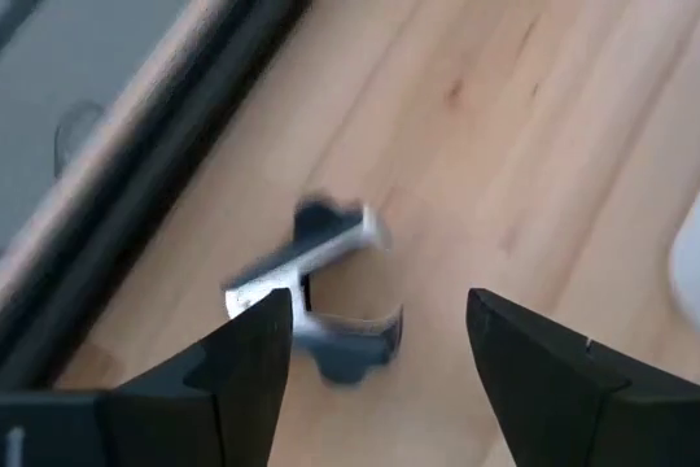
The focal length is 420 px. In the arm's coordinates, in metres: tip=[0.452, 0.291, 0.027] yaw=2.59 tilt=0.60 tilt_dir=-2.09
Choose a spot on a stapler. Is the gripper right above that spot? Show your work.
Stapler: pixel (351, 345)
Going straight down, the gripper lands at: (378, 318)
Offset right in the image ≈ -0.009 m
Offset up in the image ≈ -0.009 m
Image right, in the arm's axes = (cos(yaw), sin(yaw)) = (cos(2.59), sin(2.59)) = (-0.852, 0.524)
Image up, in the arm's axes = (-sin(yaw), cos(yaw)) = (-0.524, -0.852)
Move = offset right · image right + offset up · image up = -0.009 · (-0.852, 0.524) + (-0.009) · (-0.524, -0.852) = (0.012, 0.003) m
New position = tip + move = (0.452, 0.291) + (0.012, 0.003) = (0.464, 0.294) m
Length of the move = √(0.012² + 0.003²) = 0.012 m
Lined up (within 0.02 m)? 0.012 < 0.02, so yes
